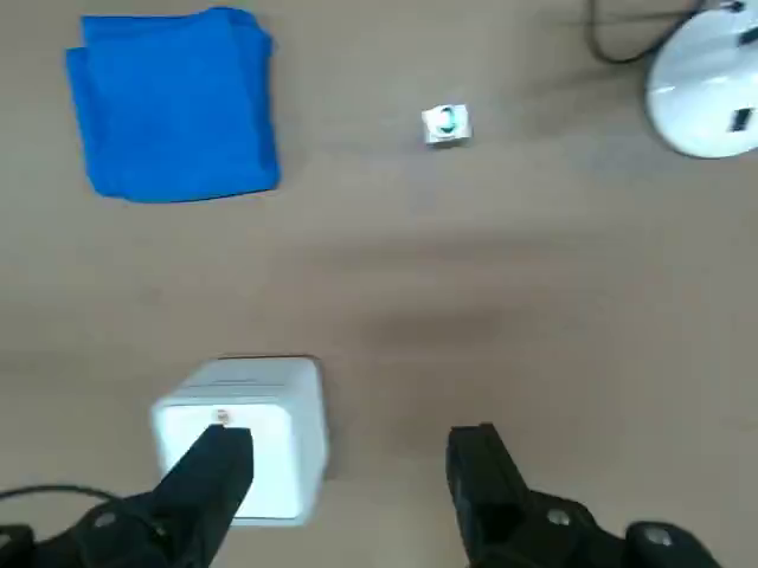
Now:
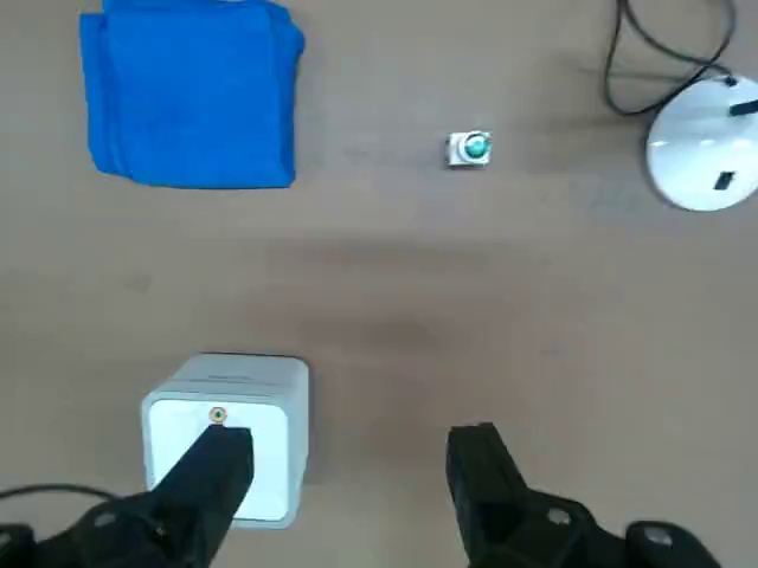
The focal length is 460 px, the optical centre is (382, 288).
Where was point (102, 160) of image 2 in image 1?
[100, 184]
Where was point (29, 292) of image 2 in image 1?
[56, 316]
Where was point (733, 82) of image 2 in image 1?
[741, 6]
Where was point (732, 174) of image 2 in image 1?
[750, 111]
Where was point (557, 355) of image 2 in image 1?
[574, 332]
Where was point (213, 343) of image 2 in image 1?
[224, 349]
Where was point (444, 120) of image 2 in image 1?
[420, 98]
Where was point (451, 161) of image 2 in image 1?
[427, 140]
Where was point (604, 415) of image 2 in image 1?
[635, 393]
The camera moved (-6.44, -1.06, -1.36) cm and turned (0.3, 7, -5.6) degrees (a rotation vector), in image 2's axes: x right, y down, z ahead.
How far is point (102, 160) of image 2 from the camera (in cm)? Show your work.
Match in image 1: (100, 184)
Lens distortion: small
With the camera's turn undone = (100, 184) rotated by (-0.3, -7, 5.6) degrees = (29, 145)
Parallax in x = 29 - 102 = -73 px
Pixels from centre = 29 - 382 = -353 px
Depth = (focal length · move right - pixels from centre · move ahead) / parallax = (460 · (-6.44) - (-353) · (-1.36)) / (-73) = (-2962.4 - 480.08) / (-73) = -3442.48 / (-73) = 47.2 cm
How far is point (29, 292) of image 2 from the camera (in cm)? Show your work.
Match in image 1: (56, 316)
Lens distortion: small
With the camera's turn undone = (56, 316) rotated by (-0.3, -7, 5.6) degrees = (-38, 283)
Parallax in x = -38 - 29 = -67 px
Pixels from centre = -38 - 382 = -420 px
Depth = (focal length · move right - pixels from centre · move ahead) / parallax = (460 · (-6.44) - (-420) · (-1.36)) / (-67) = (-2962.4 - 571.2) / (-67) = -3533.6 / (-67) = 52.7 cm
